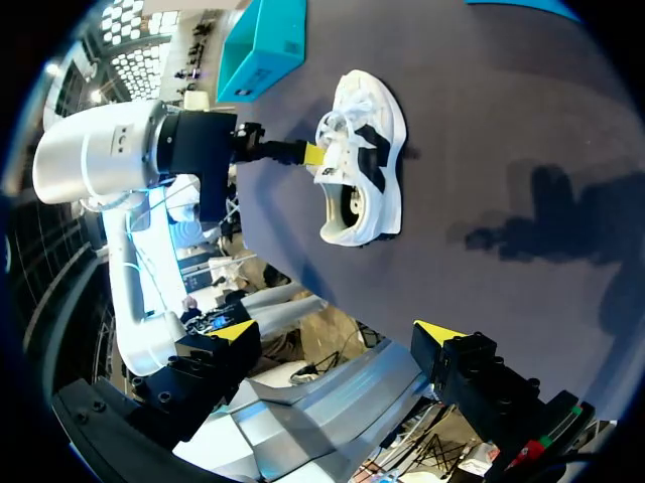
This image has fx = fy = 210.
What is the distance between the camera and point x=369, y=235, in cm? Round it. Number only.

31

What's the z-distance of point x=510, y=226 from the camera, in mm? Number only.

204

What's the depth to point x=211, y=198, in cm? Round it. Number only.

17

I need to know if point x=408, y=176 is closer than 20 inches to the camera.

Yep

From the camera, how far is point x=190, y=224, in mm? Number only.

2605

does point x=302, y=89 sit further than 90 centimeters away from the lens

Nope

